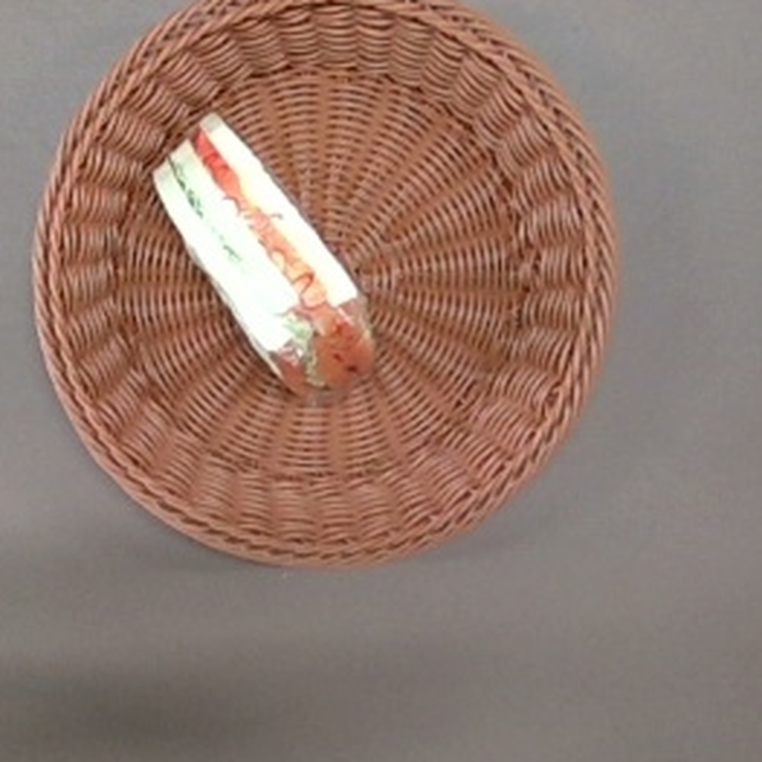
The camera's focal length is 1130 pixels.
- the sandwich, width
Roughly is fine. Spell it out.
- Two inches.
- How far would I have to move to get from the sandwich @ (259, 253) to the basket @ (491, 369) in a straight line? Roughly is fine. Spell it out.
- Six inches.
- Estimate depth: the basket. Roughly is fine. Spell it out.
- Twenty-four inches.
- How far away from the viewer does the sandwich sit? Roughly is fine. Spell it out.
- Twenty inches.
